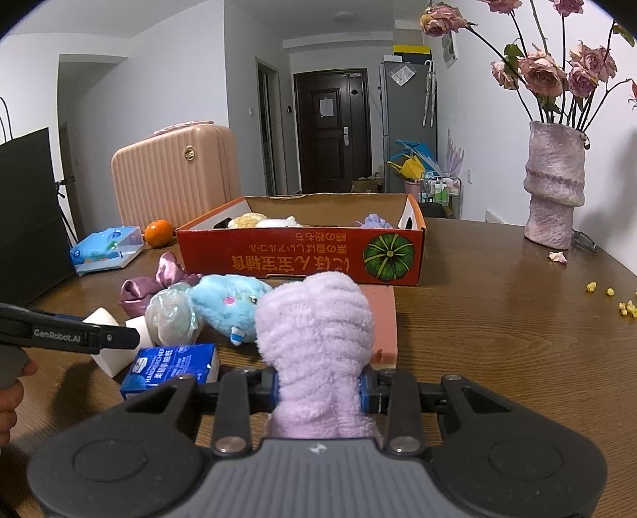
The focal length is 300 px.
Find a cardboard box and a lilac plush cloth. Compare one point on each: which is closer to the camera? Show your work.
Cardboard box: at (330, 240), depth ≈ 33.2 cm
Lilac plush cloth: at (315, 326), depth ≈ 11.0 cm
Comparison: 11.0 < 33.2
Closer: lilac plush cloth
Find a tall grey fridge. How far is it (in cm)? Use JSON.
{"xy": [403, 103], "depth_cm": 243.4}
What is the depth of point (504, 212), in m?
1.112
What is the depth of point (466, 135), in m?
1.585
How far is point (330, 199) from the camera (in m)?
0.531
